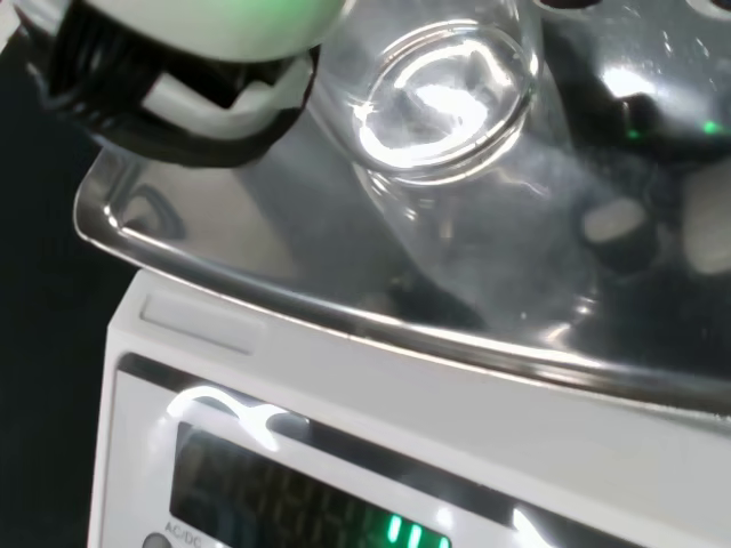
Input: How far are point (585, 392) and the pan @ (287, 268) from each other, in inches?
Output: Roughly 2.7 inches in a straight line.
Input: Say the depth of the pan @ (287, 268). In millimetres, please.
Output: That's 152 millimetres.
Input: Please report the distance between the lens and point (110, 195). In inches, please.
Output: About 7.0 inches from the camera.
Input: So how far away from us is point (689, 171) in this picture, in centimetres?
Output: Depth: 12.7 centimetres.
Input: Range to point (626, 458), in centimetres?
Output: Roughly 12.4 centimetres.
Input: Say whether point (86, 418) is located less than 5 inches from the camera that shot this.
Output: no
